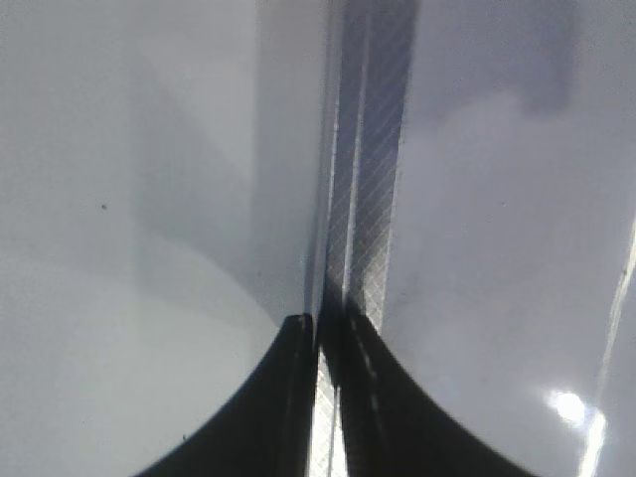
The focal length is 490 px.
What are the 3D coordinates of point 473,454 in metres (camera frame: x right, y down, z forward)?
(0.021, 0.031, 0.066)

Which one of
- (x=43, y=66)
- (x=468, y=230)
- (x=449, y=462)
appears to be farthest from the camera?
(x=468, y=230)

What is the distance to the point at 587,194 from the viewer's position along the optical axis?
0.122 m

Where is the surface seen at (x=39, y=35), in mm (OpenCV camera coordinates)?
(-54, -36, 96)

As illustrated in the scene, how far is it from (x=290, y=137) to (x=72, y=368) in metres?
0.076

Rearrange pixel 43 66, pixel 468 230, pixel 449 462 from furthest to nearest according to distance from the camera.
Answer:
pixel 468 230, pixel 43 66, pixel 449 462

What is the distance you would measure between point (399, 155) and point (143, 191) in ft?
0.191

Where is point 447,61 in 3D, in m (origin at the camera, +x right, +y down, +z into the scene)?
(0.028, -0.035, 0.107)

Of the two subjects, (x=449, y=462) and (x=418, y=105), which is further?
(x=418, y=105)

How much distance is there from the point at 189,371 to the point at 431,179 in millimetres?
77

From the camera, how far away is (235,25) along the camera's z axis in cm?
10.2

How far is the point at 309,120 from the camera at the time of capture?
108 millimetres

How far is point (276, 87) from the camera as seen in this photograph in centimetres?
10.6

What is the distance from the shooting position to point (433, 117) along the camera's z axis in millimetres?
111

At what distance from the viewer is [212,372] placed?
12.5 cm

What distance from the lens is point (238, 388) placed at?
0.130 metres

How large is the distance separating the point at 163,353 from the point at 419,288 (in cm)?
6.6

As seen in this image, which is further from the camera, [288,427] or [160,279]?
[160,279]

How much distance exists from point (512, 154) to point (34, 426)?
13.4 centimetres

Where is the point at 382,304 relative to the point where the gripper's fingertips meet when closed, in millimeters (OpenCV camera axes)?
(13, -15, 2)

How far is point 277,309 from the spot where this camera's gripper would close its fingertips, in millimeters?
19

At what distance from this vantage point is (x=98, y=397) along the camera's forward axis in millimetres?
122

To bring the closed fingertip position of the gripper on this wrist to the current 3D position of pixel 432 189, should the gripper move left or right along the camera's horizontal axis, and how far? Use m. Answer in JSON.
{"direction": "right", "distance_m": 0.024}

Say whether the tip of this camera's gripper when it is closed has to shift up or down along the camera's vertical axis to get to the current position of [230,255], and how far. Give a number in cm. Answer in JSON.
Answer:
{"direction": "up", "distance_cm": 2.7}

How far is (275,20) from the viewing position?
0.103 meters
